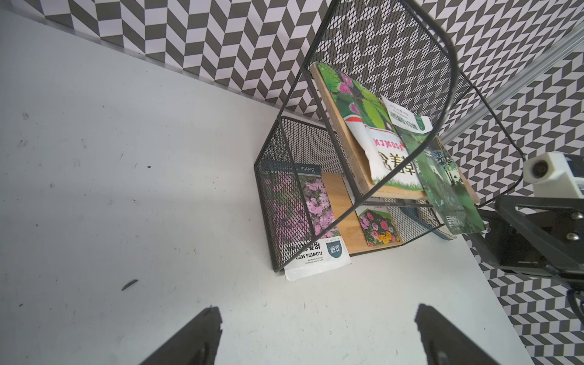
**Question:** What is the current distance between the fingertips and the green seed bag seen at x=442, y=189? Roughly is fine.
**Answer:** The distance from the fingertips to the green seed bag seen at x=442, y=189 is 228 millimeters.

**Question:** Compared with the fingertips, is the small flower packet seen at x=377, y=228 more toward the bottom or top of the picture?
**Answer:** The small flower packet seen at x=377, y=228 is closer to the top edge than the fingertips.

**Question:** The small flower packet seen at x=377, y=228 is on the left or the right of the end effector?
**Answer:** With the gripper as reference, the small flower packet seen at x=377, y=228 sits to the right.

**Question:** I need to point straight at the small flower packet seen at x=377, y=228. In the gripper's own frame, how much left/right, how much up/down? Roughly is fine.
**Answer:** The sideways and vertical offset from the gripper's axis to the small flower packet seen at x=377, y=228 is 143 millimeters to the right and 157 millimeters down.

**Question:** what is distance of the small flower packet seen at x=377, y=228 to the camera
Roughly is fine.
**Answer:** The estimated depth of the small flower packet seen at x=377, y=228 from the camera is 411 millimeters.

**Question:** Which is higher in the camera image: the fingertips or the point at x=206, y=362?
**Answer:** The fingertips are higher in the camera image.

